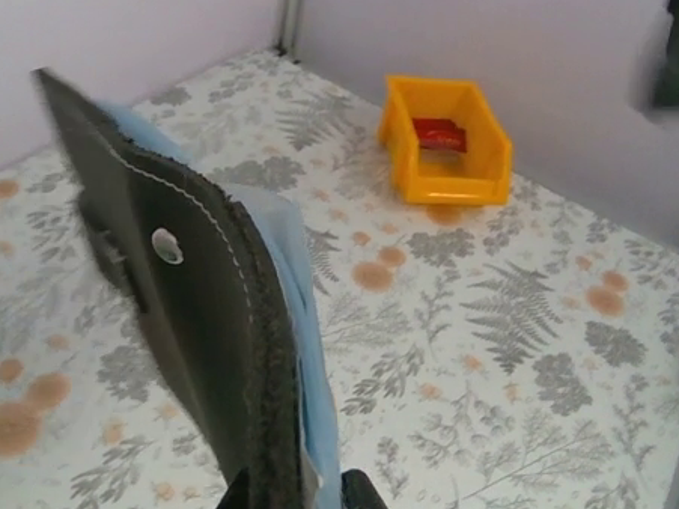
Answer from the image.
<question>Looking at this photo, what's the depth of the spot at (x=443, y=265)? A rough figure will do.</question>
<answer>70 cm</answer>
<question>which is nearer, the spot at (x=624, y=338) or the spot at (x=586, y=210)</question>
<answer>the spot at (x=624, y=338)</answer>
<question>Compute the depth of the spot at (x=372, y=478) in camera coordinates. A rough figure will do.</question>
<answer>51 cm</answer>
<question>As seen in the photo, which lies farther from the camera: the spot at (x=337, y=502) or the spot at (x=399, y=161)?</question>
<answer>the spot at (x=399, y=161)</answer>
